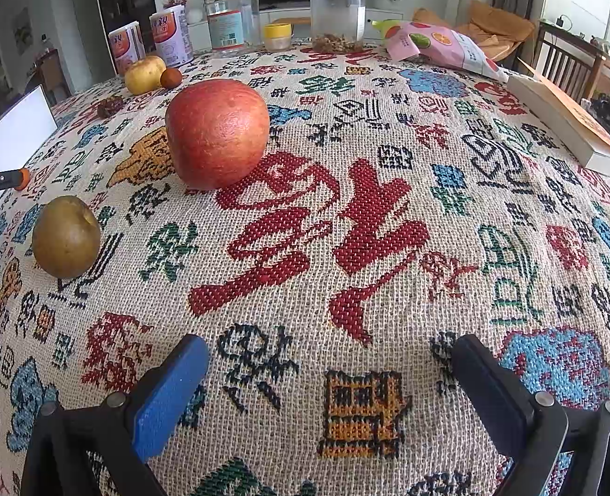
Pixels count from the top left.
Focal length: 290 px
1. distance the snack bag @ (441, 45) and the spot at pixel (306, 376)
43.0 centimeters or so.
